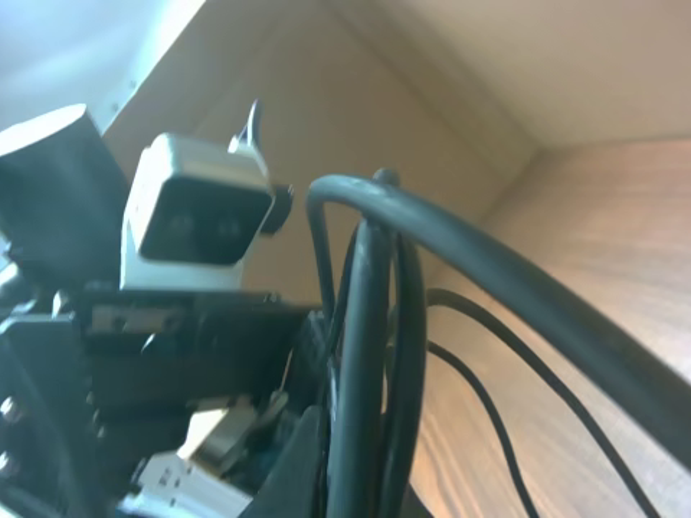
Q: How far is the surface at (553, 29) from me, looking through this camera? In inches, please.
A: 28.2 inches.
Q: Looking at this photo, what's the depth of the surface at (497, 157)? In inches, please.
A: 41.6 inches.
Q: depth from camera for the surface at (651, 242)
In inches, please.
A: 24.7 inches.
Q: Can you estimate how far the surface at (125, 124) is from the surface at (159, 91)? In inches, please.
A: 3.8 inches.
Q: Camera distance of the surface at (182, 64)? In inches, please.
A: 36.9 inches.
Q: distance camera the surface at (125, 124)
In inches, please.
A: 37.6 inches.
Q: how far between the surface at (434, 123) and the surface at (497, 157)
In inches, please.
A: 6.6 inches.
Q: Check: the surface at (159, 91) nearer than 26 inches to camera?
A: Nope.
